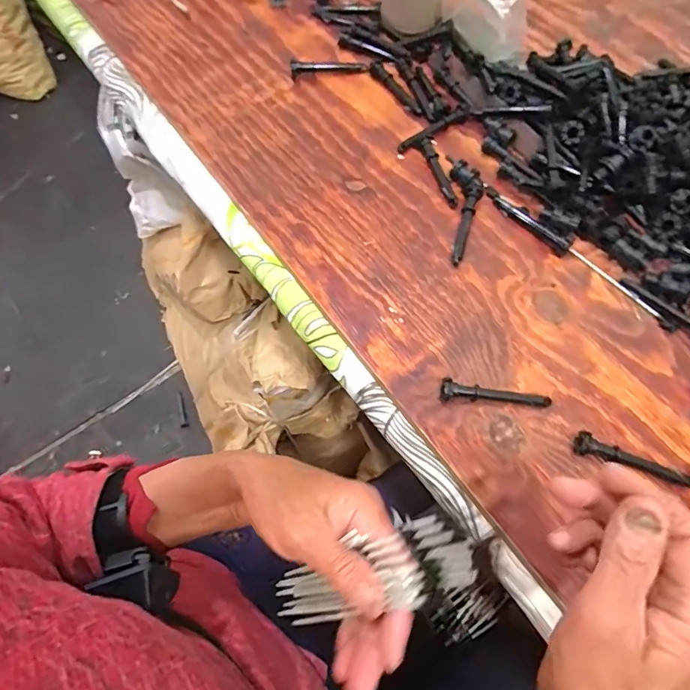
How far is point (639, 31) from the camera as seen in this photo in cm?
61.7

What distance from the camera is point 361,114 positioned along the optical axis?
564 mm

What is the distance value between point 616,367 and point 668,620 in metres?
0.258

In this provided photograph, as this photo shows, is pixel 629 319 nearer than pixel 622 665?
No

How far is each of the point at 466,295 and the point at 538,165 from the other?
0.571 ft

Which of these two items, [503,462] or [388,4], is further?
[388,4]

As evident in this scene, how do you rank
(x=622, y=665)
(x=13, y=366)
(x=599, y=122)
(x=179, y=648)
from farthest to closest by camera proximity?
(x=13, y=366), (x=599, y=122), (x=179, y=648), (x=622, y=665)

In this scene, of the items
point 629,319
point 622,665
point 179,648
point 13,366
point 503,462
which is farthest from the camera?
point 13,366

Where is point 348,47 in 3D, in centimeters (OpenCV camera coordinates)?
(0.4, -38.6, 60.1)

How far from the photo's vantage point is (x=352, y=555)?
267mm

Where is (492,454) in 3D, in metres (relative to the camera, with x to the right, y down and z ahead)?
(0.125, 0.093, 0.392)

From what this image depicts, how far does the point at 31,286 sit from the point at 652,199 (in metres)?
1.421

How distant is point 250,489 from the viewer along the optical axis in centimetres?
30.1

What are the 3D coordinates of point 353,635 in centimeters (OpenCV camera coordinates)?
(0.5, 17.0, 27.1)

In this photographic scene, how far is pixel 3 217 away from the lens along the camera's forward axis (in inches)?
53.40

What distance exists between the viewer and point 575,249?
0.476 metres

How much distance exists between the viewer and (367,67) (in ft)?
1.902

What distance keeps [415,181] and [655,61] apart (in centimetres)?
38.8

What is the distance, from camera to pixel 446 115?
1.764 feet

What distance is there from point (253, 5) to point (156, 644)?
729mm

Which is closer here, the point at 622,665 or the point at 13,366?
the point at 622,665

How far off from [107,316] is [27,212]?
476mm

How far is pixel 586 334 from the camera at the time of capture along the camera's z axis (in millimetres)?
439
